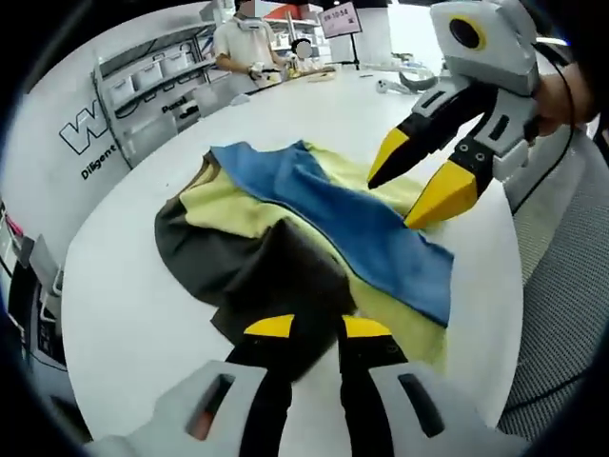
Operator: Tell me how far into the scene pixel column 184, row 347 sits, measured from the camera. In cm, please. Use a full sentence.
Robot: Relative to the camera, pixel column 184, row 347 sits at a depth of 12.9 centimeters.
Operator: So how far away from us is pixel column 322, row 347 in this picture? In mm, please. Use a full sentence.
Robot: Seen from the camera, pixel column 322, row 347 lies at a depth of 120 millimeters.
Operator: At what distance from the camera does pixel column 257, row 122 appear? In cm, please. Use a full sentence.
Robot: The estimated depth of pixel column 257, row 122 from the camera is 50.6 centimeters.
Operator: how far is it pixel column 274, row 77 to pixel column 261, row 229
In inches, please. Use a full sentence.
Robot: A straight line from pixel column 274, row 77 to pixel column 261, row 229 would be 58.2 inches long.
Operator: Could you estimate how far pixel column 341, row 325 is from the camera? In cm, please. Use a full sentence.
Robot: The estimated depth of pixel column 341, row 325 from the camera is 9.8 centimeters.
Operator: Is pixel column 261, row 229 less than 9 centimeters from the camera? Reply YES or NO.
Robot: NO.
